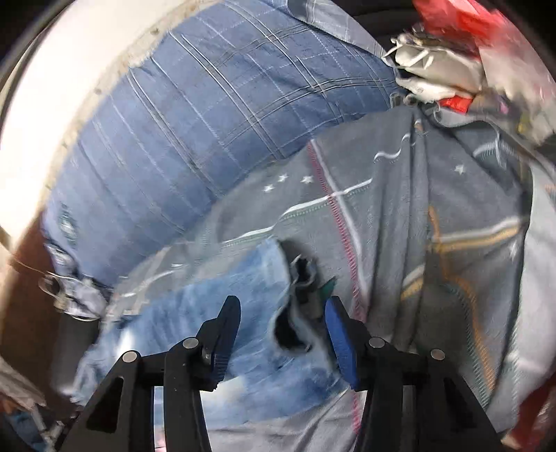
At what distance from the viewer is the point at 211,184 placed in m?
0.437

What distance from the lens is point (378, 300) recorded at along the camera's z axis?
0.534 ft

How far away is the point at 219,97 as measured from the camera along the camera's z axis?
1.115ft

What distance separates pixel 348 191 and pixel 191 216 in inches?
14.76

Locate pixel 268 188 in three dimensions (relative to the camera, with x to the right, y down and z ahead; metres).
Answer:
(-0.017, -0.091, 0.341)

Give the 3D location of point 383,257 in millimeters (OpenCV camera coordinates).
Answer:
(95, 11, 180)

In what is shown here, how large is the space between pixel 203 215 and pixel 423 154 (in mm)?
454

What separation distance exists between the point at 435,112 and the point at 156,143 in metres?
0.541

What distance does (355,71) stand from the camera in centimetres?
30.4

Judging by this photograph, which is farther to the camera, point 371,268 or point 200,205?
point 200,205

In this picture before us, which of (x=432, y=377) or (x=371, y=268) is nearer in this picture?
(x=432, y=377)

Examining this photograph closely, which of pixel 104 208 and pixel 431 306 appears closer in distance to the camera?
pixel 431 306

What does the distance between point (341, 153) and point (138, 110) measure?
17.77 inches

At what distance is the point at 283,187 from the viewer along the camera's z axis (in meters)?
0.321

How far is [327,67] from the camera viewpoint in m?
0.306

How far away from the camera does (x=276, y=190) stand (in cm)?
32.7

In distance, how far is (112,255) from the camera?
1.728ft

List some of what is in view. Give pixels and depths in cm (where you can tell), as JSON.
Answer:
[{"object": "blanket", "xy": [399, 208], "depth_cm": 19.1}, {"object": "jeans", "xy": [197, 308]}]
